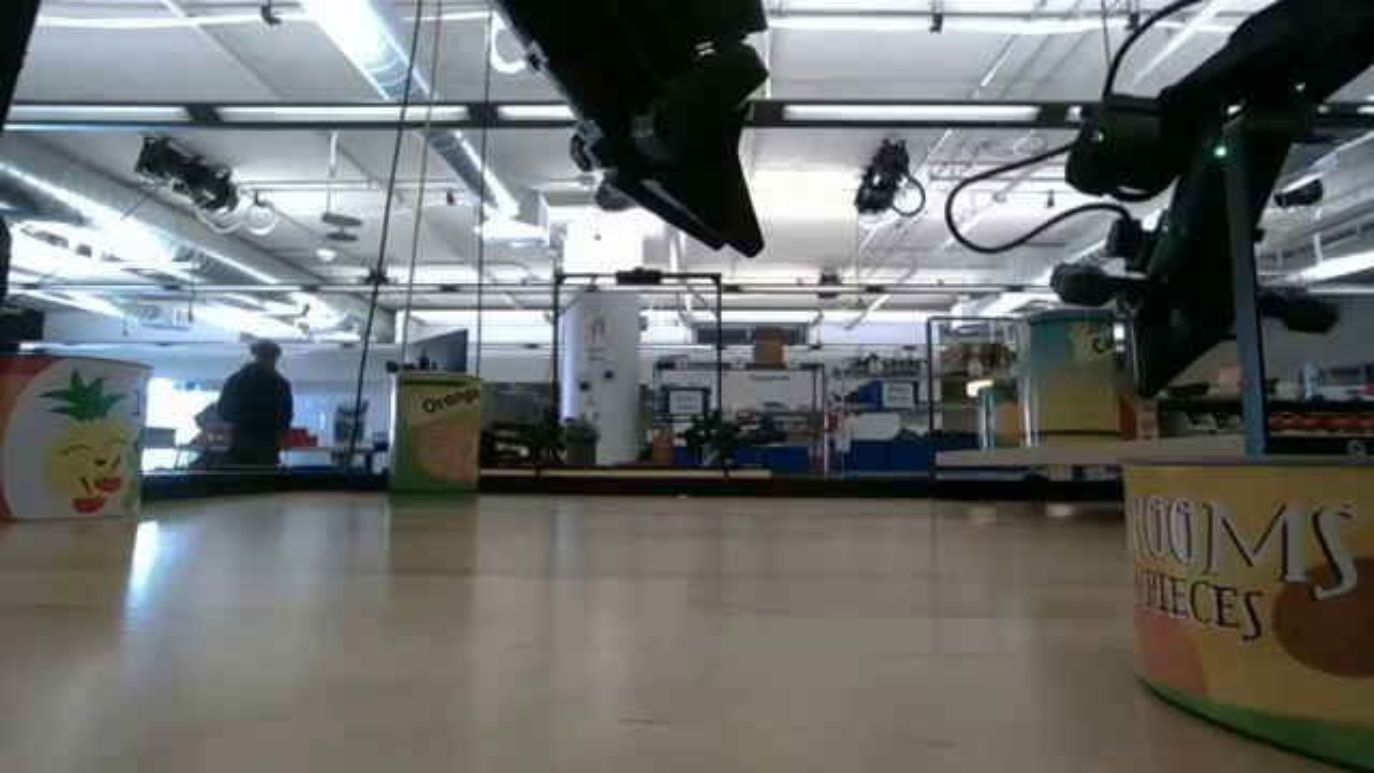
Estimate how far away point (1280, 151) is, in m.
0.466
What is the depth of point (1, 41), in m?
0.382
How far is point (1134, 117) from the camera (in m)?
0.527
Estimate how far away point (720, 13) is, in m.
0.338
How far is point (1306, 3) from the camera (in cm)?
44.7
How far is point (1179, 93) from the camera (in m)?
0.491
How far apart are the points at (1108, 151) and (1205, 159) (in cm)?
6.6
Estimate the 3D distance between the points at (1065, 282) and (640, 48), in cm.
37.7
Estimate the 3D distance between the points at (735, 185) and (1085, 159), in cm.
36.3
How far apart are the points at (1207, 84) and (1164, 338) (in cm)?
17.7
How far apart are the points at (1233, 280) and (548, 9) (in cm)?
50.3
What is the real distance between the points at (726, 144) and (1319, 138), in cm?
40.1
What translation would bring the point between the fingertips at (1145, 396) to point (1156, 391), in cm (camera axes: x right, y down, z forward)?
0.2, -0.4, -1.0
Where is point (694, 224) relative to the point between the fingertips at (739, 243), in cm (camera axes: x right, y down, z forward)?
-2.5, -1.4, 1.4
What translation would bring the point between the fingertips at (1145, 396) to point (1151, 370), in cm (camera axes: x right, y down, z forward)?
-1.0, -2.1, -2.4
